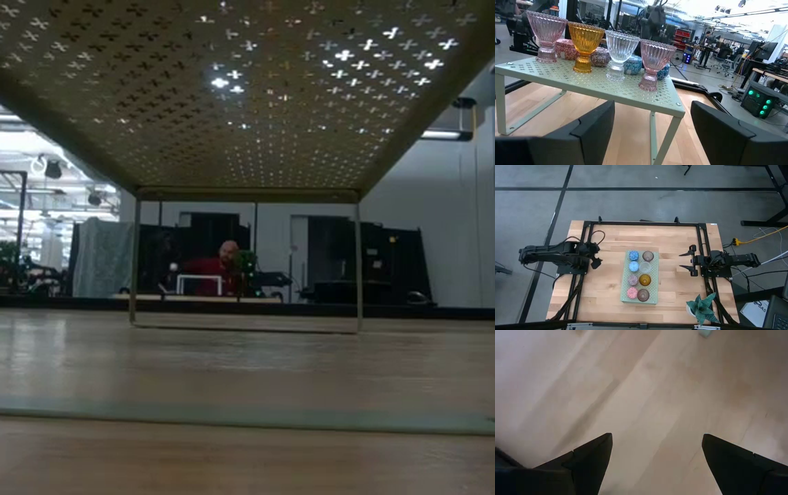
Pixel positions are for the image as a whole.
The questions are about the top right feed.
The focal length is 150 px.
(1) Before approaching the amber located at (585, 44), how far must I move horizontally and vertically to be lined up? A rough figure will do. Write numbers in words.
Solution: left: one hundred twelve millimetres, then up: twenty-eight millimetres
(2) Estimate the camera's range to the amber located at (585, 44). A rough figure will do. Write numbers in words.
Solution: two hundred sixty-eight millimetres
